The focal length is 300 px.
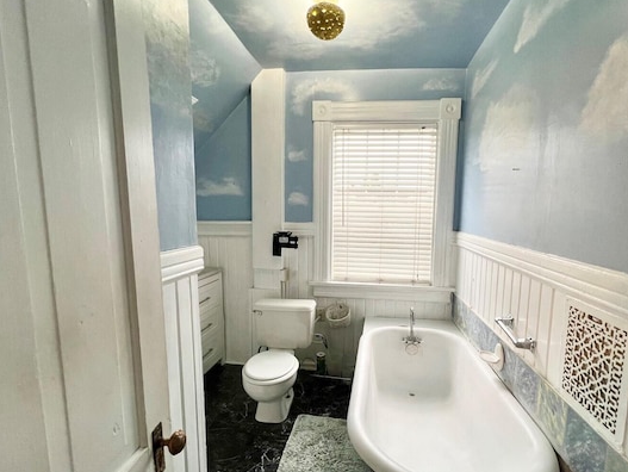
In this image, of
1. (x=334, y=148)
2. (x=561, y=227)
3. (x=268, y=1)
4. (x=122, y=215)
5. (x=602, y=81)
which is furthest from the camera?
(x=334, y=148)

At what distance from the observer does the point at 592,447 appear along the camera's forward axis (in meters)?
0.76

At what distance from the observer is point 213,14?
1.69 metres

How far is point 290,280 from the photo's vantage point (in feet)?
8.09

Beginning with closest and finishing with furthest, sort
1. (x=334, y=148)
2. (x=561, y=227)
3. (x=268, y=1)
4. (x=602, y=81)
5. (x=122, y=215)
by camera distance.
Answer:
(x=122, y=215)
(x=602, y=81)
(x=561, y=227)
(x=268, y=1)
(x=334, y=148)

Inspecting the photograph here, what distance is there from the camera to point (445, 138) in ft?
6.99

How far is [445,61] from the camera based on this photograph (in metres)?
2.01

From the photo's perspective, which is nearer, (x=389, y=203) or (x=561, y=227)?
(x=561, y=227)

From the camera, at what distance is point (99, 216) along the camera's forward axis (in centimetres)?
56

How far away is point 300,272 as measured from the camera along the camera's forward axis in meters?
2.44

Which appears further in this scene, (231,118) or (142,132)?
(231,118)

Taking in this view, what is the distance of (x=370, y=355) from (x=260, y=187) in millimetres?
1488

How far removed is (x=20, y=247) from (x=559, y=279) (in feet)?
4.41

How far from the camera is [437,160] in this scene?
217cm

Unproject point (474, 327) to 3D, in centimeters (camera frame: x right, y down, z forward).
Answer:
(101, 57, 175)

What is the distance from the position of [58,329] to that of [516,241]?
154cm

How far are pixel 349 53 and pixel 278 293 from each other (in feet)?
5.90

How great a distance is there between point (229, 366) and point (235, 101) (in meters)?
2.15

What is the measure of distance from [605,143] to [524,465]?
1.10m

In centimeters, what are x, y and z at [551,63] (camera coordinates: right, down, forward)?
(89, -64, 107)

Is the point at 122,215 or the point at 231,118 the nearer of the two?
the point at 122,215

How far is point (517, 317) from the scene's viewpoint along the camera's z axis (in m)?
1.24

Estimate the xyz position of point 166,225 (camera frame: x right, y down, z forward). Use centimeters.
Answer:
(-47, -3, 103)
